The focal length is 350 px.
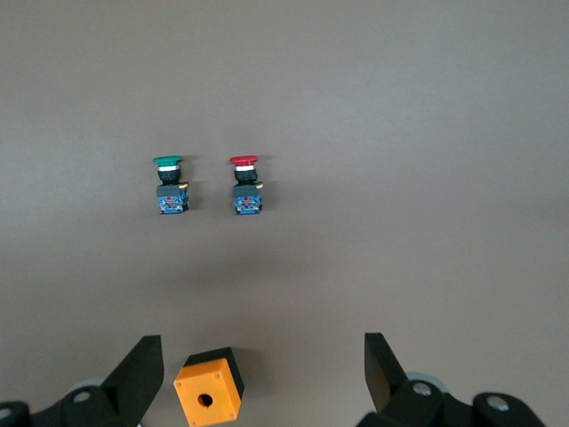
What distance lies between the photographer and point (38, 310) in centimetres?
54.6

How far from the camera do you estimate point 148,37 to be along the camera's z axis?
459mm

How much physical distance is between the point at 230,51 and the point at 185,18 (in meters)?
0.073

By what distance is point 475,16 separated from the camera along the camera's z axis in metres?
0.429

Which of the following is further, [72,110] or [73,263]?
[73,263]

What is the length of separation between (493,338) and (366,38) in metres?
0.463

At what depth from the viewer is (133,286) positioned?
527 mm

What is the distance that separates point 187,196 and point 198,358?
25.0cm

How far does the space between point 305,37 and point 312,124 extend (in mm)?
112

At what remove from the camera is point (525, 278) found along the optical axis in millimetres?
485

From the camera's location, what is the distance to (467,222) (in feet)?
1.563

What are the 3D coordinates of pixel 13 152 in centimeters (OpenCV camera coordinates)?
(-40.1, -9.2, 50.1)

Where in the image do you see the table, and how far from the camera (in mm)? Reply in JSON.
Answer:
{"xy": [263, 370], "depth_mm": 539}

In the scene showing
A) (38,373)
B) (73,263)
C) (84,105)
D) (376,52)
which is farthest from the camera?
(38,373)

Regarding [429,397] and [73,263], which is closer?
[429,397]

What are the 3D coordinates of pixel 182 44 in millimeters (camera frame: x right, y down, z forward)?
(-139, -229, 458)

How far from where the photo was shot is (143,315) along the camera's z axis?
1.756ft

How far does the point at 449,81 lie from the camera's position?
445 millimetres
